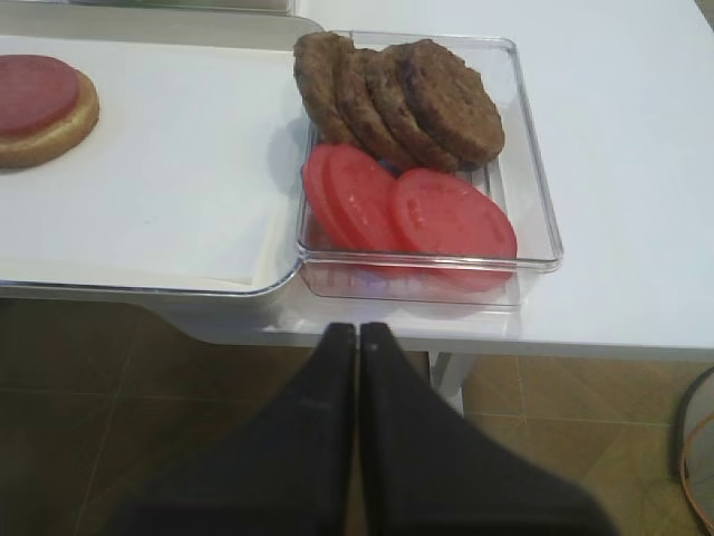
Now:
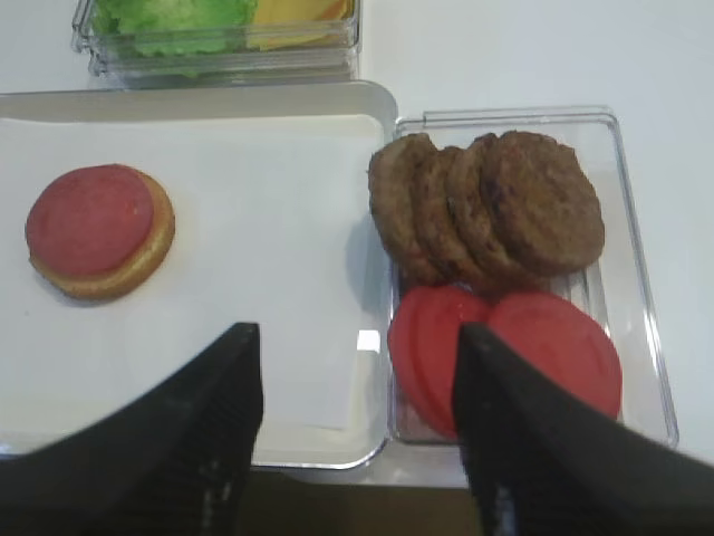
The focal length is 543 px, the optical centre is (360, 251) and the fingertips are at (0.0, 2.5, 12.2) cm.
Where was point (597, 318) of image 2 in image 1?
[496, 202]
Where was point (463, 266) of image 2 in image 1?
[377, 129]
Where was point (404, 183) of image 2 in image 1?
[328, 62]
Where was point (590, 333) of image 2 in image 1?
[489, 210]
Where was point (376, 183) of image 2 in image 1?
[301, 50]
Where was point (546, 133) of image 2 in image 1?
[455, 53]
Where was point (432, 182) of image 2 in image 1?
[353, 60]
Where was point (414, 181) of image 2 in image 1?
[336, 62]
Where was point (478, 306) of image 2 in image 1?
[387, 176]
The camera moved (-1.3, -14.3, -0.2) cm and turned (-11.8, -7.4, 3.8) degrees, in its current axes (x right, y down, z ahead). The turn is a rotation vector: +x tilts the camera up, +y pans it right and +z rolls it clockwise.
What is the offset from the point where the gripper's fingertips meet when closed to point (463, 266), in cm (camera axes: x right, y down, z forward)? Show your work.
Same point in image 1: (377, 129)
Lens distortion: small
Corrected for the turn = (377, 129) rotated by (11.8, 7.4, -3.8) degrees = (439, -2)
Disparity in y = -2 − 266 = -268 px
Pixels from centre = -2 − 251 = -253 px
Depth = (focal length × move down − pixels from centre × move ahead) / disparity = (543 × (-14.3) − (-253) × (-0.2)) / (-268) = (-7764.9 − 50.6) / (-268) = -7815.5 / (-268) = 29.2 cm
Right of the camera = (x − centre x) × depth / focal length = (463 − 360) × 29.2 / 543 = 5.5 cm
Down from the camera = (y − centre y) × depth / focal length = (266 − 251) × 29.2 / 543 = 0.8 cm
Offset = (right, down, depth) − fingertips = (5.5, 0.8, 29.2) − (0.0, 2.5, 12.2) = (5.5, -1.7, 17.0) cm
Between the fingers? no
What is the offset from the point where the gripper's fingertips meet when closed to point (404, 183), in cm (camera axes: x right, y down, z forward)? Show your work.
Same point in image 1: (328, 62)
Lens distortion: small
Corrected for the turn = (328, 62) rotated by (11.8, 7.4, -3.8) degrees = (381, -74)
Disparity in y = -74 − 183 = -257 px
Pixels from centre = -74 − 251 = -325 px
Depth = (focal length × move down − pixels from centre × move ahead) / disparity = (543 × (-14.3) − (-325) × (-0.2)) / (-257) = (-7764.9 − 65) / (-257) = -7829.9 / (-257) = 30.5 cm
Right of the camera = (x − centre x) × depth / focal length = (404 − 360) × 30.5 / 543 = 2.5 cm
Down from the camera = (y − centre y) × depth / focal length = (183 − 251) × 30.5 / 543 = -3.8 cm
Offset = (right, down, depth) − fingertips = (2.5, -3.8, 30.5) − (0.0, 2.5, 12.2) = (2.5, -6.3, 18.3) cm
Between the fingers? no
